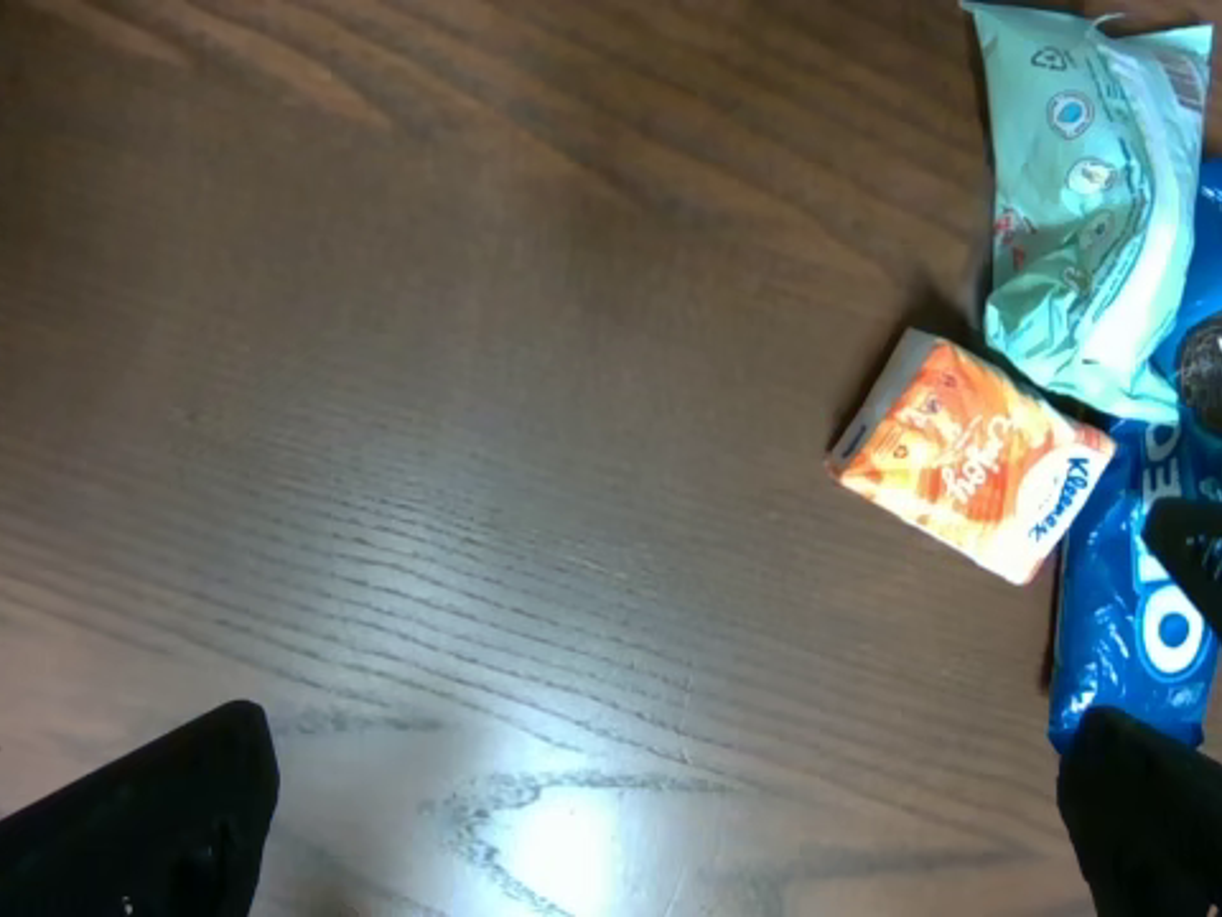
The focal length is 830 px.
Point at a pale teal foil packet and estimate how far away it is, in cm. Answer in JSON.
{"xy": [1095, 92], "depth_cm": 22.8}
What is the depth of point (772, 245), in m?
0.26
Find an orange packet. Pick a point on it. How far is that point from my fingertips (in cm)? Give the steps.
Where the fingertips would meet: at (655, 753), depth ≈ 9.5 cm
Orange packet: at (958, 449), depth ≈ 24.7 cm
Forward = object depth - fingertip depth = 24.7 - 9.5 = 15.2 cm
Right of the fingertips ≈ 8.9 cm
Down from the fingertips ≈ -3.7 cm
Total distance = sqrt(forward^2 + right^2 + down^2) = sqrt(15.2^2 + 8.9^2 + (-3.7)^2) = 18.0 cm
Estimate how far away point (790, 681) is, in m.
0.29
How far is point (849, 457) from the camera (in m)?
0.26
